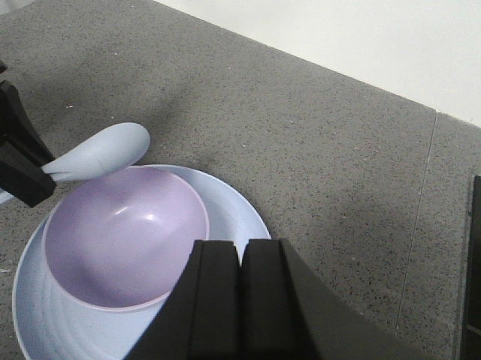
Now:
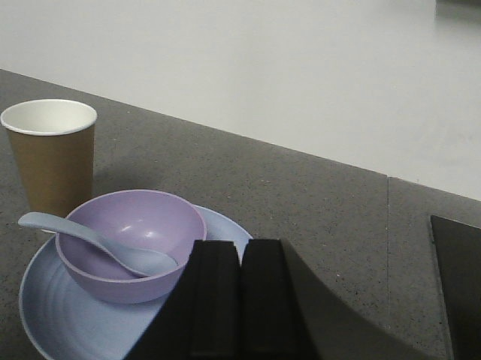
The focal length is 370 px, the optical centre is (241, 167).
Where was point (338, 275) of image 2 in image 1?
[354, 259]
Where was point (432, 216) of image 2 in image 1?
[477, 176]
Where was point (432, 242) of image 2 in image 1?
[468, 213]
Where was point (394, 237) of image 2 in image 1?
[427, 206]
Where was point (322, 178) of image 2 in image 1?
[356, 116]
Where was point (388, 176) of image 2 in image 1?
[436, 112]
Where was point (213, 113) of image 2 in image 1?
[235, 14]
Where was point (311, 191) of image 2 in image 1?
[340, 137]
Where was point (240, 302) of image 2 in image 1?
on the gripper
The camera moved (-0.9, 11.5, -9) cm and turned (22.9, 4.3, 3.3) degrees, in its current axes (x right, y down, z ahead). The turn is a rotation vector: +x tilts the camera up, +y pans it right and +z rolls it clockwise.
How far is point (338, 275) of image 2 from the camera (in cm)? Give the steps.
Match in image 1: (354, 259)
Lens distortion: small
Corrected for the turn = (354, 259) rotated by (-22.9, -4.3, -3.3) degrees = (354, 432)
Parallax in y = 432 - 275 = 157 px
Pixels from centre = 432 - 167 = 265 px
Depth = (focal length * move down - pixels from centre * move ahead) / parallax = (370 * 11.5 - 265 * (-9)) / 157 = (4255 - (-2385)) / 157 = 6640 / 157 = 42.3 cm
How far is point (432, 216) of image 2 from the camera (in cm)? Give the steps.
Match in image 1: (477, 176)
Lens distortion: small
Corrected for the turn = (477, 176) rotated by (-22.9, -4.3, -3.3) degrees = (462, 316)
Parallax in y = 316 - 216 = 100 px
Pixels from centre = 316 - 167 = 149 px
Depth = (focal length * move down - pixels from centre * move ahead) / parallax = (370 * 11.5 - 149 * (-9)) / 100 = (4255 - (-1341)) / 100 = 5596 / 100 = 56.0 cm
